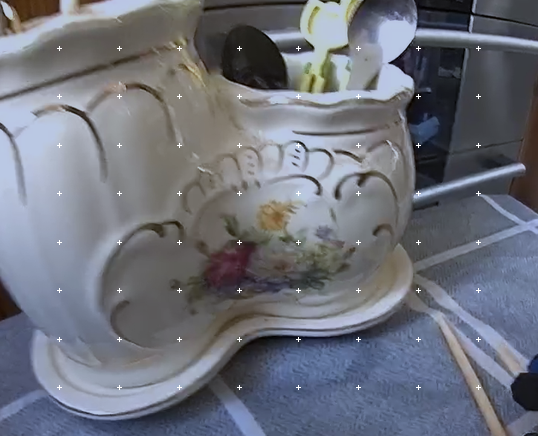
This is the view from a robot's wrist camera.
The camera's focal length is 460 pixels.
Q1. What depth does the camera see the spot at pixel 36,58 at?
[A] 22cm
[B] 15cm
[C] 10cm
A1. [C]

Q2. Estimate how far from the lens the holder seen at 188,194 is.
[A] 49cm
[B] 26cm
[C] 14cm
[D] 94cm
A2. [C]

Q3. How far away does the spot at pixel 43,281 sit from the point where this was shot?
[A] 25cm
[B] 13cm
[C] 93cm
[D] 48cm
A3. [B]

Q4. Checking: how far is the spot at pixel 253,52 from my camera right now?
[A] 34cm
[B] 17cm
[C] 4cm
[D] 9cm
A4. [B]

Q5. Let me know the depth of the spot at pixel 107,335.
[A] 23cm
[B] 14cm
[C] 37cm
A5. [B]

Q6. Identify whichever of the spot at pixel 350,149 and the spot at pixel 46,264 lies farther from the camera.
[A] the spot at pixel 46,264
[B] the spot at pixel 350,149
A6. [B]

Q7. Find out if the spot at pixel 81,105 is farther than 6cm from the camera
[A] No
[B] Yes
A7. [B]

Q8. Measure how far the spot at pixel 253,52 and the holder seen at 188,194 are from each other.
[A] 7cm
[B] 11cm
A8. [A]

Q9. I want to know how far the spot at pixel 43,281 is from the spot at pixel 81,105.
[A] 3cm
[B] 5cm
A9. [B]

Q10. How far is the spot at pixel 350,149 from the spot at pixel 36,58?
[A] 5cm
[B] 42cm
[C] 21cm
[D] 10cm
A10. [D]

